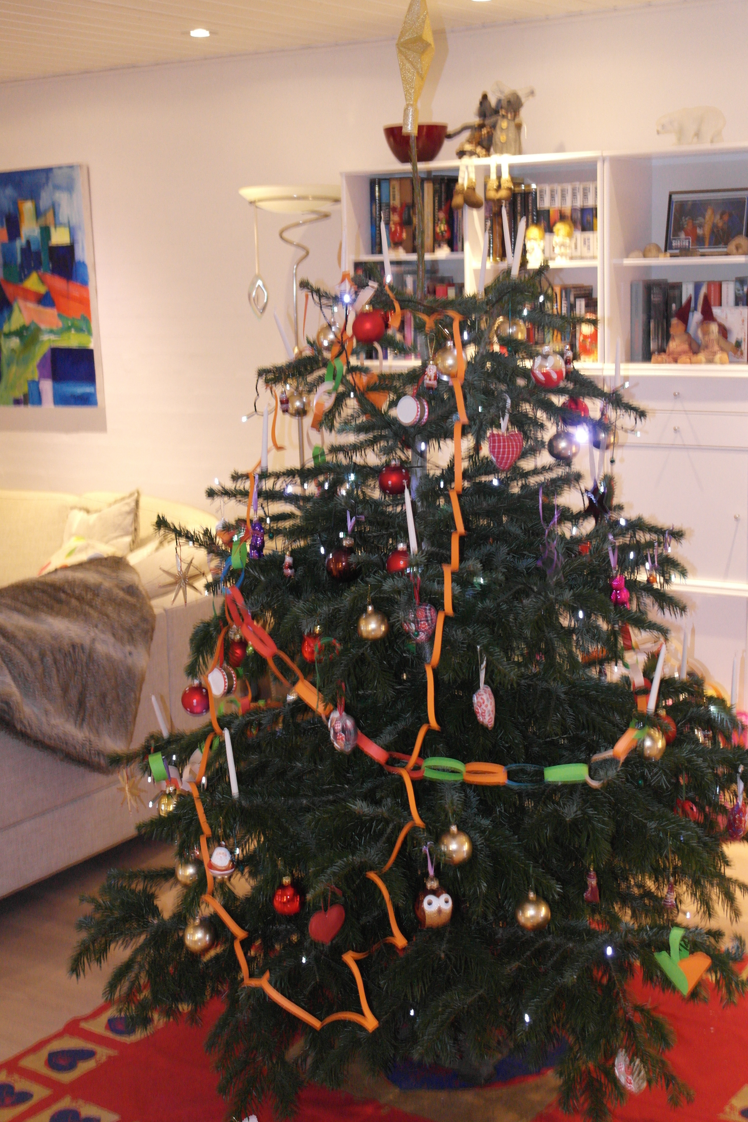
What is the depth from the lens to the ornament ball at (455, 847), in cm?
287.9
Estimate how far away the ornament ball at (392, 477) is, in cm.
292.9
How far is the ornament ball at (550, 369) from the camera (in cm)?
293.9
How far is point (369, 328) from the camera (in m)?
3.099
